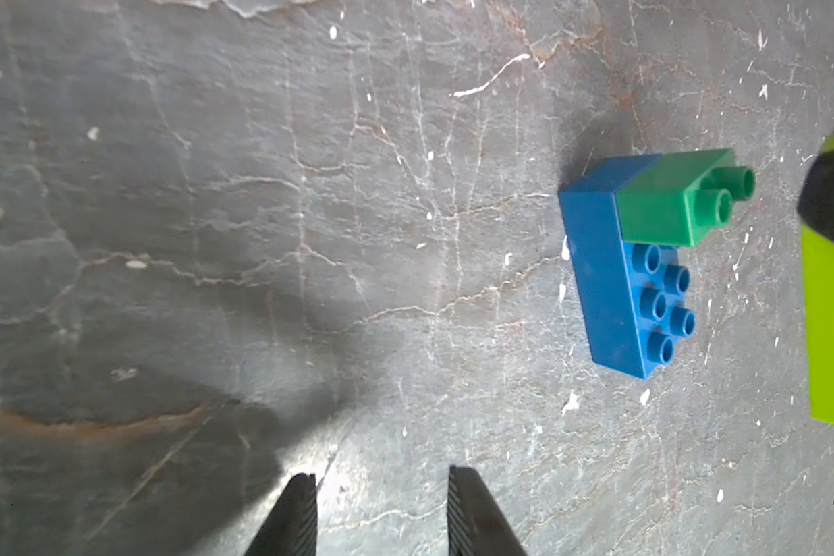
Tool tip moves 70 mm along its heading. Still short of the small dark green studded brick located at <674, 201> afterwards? no
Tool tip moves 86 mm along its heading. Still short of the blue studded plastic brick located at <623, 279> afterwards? no
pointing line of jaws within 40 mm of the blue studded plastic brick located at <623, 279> no
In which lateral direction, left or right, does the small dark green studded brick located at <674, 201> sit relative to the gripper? right
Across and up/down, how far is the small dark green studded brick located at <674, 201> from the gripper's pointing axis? 78 mm to the right; 44 mm up
